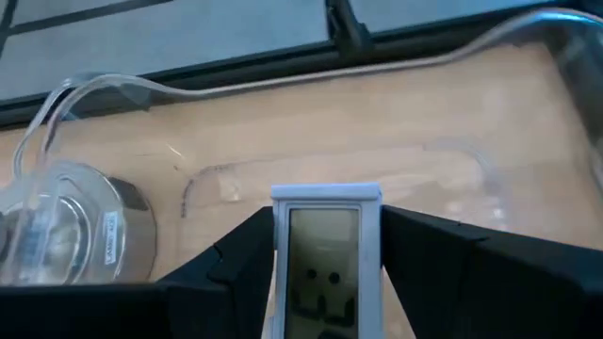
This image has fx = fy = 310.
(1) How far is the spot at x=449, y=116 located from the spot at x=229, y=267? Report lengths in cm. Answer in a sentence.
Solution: The direct distance between the spot at x=449, y=116 and the spot at x=229, y=267 works out to 21.8cm.
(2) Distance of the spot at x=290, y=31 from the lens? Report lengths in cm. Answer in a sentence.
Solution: The spot at x=290, y=31 has a depth from the camera of 26.8cm.
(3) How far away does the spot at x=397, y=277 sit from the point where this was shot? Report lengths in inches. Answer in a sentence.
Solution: From where the picture was taken, the spot at x=397, y=277 is about 3.6in away.
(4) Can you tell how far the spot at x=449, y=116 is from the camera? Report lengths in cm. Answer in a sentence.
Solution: The camera is separated from the spot at x=449, y=116 by 22.9cm.
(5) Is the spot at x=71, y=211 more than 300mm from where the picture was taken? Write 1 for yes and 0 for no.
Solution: 0
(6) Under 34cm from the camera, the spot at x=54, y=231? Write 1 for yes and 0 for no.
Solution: 1
